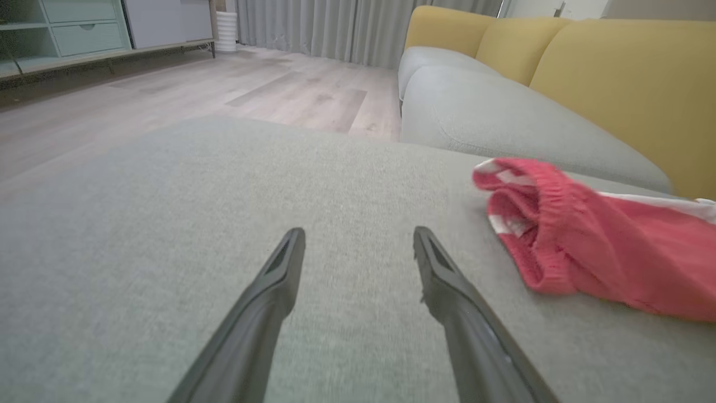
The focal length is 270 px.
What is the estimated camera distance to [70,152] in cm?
91.9

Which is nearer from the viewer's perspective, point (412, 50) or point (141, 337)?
point (141, 337)

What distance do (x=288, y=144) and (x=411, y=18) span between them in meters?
2.717

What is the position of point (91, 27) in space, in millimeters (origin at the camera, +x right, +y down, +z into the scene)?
(-1416, -994, 1353)

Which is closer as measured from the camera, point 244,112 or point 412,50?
point 244,112

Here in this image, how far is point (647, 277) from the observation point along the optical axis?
17.0 centimetres

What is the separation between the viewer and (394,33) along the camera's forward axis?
10.056 ft

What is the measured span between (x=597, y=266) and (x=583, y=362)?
6.4 cm

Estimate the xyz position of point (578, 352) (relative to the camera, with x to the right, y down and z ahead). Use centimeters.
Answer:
(12.7, 8.0, 15.3)

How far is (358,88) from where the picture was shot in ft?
7.304

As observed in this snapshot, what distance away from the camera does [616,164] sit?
1.812ft

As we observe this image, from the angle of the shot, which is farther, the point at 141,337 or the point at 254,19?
the point at 254,19

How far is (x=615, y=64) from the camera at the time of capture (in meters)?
0.850

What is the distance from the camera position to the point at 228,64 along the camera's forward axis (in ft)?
7.615

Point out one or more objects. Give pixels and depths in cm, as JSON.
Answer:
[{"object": "shorts", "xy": [604, 252], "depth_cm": 17.0}, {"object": "wooden floor", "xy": [224, 90], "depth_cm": 169.9}, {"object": "pale cabinet", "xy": [84, 28], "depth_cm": 131.7}]

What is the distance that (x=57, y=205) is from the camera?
0.667 ft

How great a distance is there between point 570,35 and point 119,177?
160.5cm

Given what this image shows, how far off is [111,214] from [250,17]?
3.883 meters
